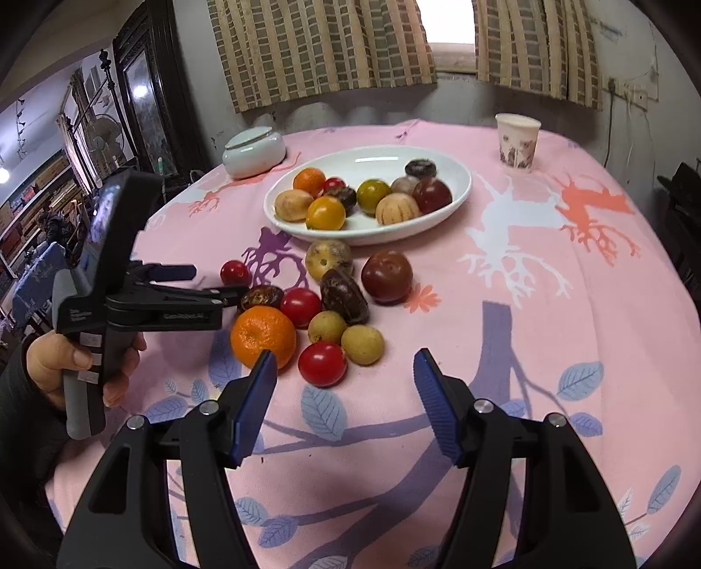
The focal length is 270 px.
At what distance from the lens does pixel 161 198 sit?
137.4cm

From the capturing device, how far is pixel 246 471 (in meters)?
0.131

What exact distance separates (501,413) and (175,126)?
1651 millimetres

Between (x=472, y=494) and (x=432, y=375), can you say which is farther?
(x=432, y=375)

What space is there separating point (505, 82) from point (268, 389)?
100.9cm

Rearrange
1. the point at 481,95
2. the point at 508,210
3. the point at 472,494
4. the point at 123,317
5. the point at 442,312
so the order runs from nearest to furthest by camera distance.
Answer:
the point at 472,494, the point at 123,317, the point at 442,312, the point at 508,210, the point at 481,95

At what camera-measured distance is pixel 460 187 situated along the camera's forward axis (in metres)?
0.277

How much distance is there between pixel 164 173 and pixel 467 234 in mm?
1778

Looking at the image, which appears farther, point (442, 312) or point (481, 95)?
point (481, 95)

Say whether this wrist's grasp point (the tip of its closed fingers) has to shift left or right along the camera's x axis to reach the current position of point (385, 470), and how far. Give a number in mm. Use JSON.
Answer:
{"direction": "right", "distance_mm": 20}

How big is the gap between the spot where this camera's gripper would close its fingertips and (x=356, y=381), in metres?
0.047

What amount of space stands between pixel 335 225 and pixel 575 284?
0.767 feet

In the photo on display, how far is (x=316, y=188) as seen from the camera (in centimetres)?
32.1

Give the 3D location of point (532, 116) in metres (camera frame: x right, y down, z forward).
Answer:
(0.690, -0.631, 0.671)

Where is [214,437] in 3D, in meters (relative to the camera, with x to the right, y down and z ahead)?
(-0.040, 0.046, 0.065)

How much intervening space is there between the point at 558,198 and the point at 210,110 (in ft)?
5.362

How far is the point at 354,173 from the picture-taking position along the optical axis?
1.260 ft

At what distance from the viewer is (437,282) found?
0.705 ft

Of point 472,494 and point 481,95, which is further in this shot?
point 481,95

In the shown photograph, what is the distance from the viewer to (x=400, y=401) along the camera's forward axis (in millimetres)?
153

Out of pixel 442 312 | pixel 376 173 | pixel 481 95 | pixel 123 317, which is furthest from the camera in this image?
pixel 481 95

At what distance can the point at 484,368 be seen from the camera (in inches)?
6.09

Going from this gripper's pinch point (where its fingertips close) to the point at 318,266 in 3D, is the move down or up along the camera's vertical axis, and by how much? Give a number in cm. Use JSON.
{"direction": "up", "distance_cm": 5.2}

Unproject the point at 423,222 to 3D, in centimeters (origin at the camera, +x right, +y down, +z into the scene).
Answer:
(6.6, -5.5, 22.3)

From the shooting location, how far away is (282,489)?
12.2cm

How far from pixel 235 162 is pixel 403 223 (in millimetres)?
419

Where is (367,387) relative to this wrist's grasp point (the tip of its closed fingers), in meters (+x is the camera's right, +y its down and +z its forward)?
(0.012, 0.029, 0.035)
